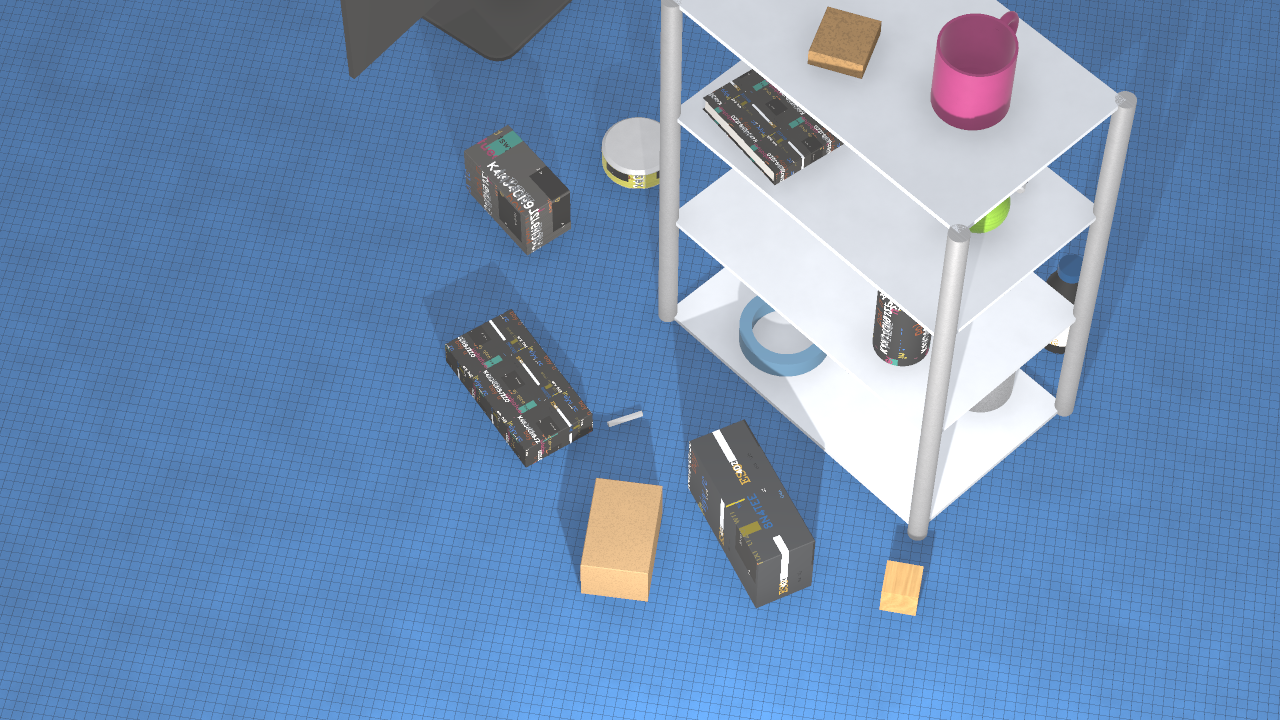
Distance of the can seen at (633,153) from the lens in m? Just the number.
3.72
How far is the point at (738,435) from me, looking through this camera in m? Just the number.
3.43
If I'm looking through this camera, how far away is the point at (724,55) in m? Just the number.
3.84
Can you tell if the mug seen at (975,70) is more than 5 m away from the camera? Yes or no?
No
